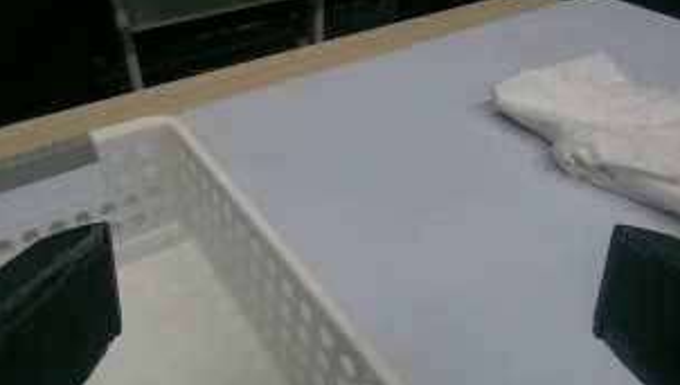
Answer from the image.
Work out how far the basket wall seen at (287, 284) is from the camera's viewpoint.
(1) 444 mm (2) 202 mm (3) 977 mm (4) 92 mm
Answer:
(2)
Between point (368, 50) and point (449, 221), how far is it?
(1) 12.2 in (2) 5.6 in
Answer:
(1)
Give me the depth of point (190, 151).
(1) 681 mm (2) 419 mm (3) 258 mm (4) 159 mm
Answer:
(3)
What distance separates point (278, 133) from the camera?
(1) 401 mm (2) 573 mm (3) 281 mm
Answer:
(1)
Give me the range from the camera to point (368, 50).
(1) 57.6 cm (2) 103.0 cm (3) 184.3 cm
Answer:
(1)
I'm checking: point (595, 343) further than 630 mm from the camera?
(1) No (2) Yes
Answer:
(1)
